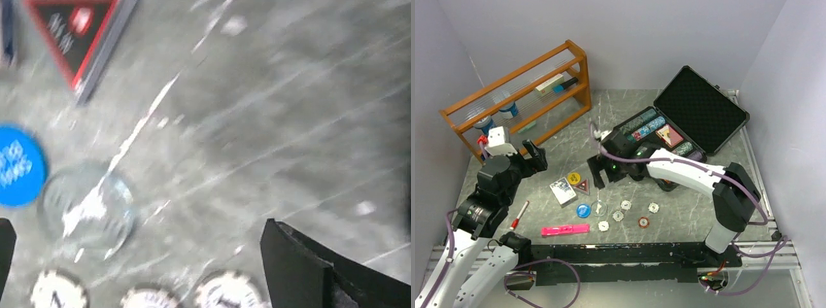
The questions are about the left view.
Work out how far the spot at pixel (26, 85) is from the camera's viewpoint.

24.5 centimetres

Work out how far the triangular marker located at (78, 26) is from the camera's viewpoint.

22.4 centimetres

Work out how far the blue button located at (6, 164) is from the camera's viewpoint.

25.2 centimetres

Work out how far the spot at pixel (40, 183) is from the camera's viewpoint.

25.2 centimetres

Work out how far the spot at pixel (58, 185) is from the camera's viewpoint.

25.3 centimetres

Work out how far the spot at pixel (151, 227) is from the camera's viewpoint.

25.5 centimetres

